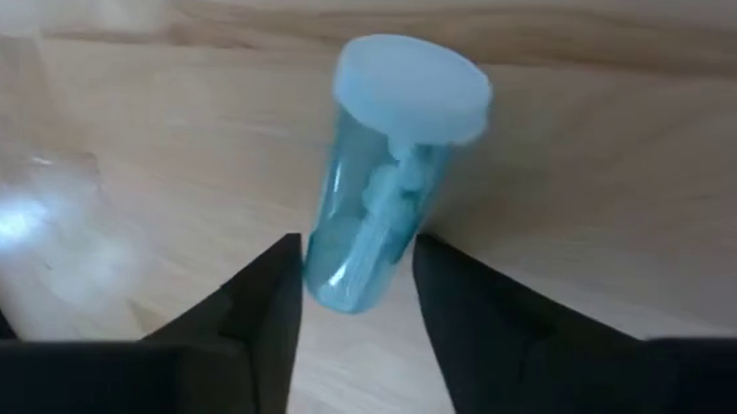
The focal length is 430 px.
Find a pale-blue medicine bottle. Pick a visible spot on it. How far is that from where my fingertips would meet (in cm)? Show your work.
Where the fingertips would meet: at (362, 255), depth ~ 11.0 cm
Pale-blue medicine bottle: at (383, 189), depth ~ 8.7 cm
Ahead = object depth - fingertip depth = 8.7 - 11.0 = -2.3 cm
Right of the fingertips ~ 0.2 cm
Down from the fingertips ~ -1.7 cm
Distance = sqrt(ahead**2 + right**2 + down**2) = sqrt((-2.3)**2 + 0.2**2 + (-1.7)**2) = 2.9 cm
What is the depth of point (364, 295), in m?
0.101
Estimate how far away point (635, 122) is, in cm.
6.9
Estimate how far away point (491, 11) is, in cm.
7.3
